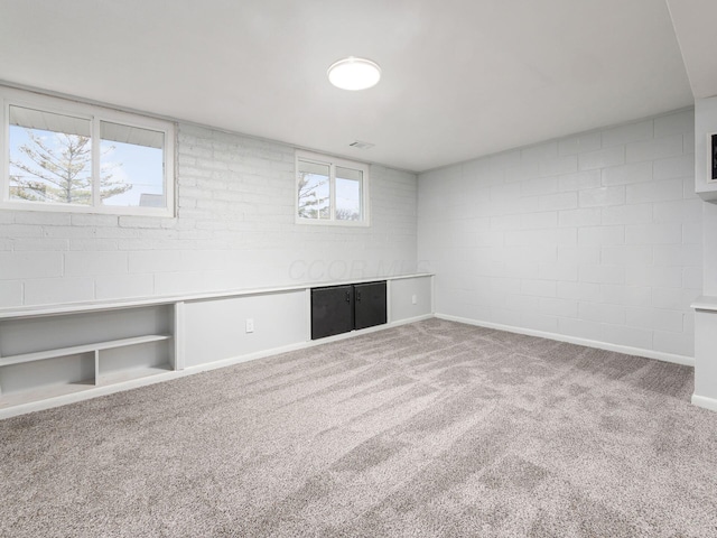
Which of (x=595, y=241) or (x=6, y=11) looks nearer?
(x=6, y=11)

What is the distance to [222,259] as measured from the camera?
12.4 feet

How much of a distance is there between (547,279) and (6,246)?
221 inches

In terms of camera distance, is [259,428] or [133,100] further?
[133,100]

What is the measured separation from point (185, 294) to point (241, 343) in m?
0.78

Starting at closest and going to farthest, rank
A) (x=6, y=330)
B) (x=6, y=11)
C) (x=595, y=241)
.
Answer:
1. (x=6, y=11)
2. (x=6, y=330)
3. (x=595, y=241)

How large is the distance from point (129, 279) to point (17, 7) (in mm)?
2077

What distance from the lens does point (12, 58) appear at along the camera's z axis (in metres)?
2.34

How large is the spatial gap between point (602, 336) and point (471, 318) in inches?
68.6

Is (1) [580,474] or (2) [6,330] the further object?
(2) [6,330]

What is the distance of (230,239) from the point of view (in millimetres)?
3822

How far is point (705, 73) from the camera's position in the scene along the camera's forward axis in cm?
217

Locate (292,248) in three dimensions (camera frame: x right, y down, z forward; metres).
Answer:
(-0.87, -0.28, 4.39)

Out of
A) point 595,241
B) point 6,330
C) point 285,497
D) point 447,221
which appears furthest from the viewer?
point 447,221

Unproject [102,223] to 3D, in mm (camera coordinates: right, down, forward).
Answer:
(-2370, -420, 3057)

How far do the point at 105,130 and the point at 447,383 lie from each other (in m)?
3.96

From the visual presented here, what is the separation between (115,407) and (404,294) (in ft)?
12.7

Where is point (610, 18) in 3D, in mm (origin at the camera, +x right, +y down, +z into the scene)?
(1500, -1493, 1969)

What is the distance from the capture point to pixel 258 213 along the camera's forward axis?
4.05 m

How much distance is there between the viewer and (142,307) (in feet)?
10.5

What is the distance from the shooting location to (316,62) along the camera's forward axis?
7.93 feet

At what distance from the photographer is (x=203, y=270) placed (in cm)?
363

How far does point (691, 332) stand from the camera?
3.30 meters
